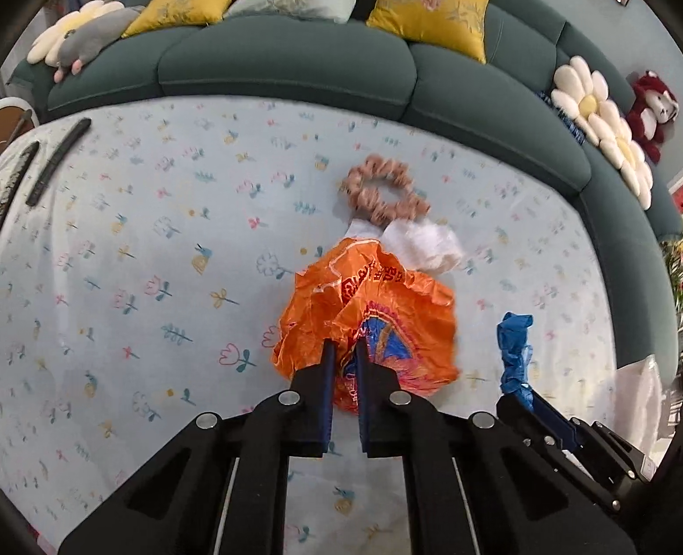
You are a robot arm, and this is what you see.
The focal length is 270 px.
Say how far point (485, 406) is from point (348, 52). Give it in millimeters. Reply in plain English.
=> ~729 millimetres
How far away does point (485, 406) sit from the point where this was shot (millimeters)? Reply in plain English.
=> I'd say 170 millimetres.
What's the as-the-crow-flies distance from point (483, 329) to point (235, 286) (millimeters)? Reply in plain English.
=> roughly 193 millimetres
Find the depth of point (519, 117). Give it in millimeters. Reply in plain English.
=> It's roughly 537 millimetres from the lens.
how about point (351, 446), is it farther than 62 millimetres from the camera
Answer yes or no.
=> Yes
